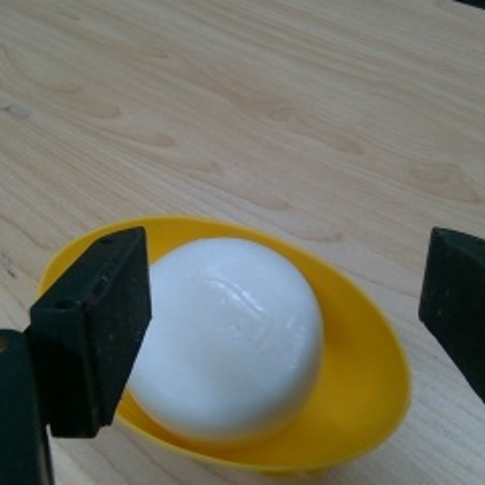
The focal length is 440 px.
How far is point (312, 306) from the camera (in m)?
0.14
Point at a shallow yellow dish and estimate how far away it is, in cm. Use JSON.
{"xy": [352, 413], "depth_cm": 13.5}
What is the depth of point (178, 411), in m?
0.12
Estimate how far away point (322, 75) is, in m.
0.29
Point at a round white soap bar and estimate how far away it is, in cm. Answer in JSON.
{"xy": [223, 378], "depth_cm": 12.3}
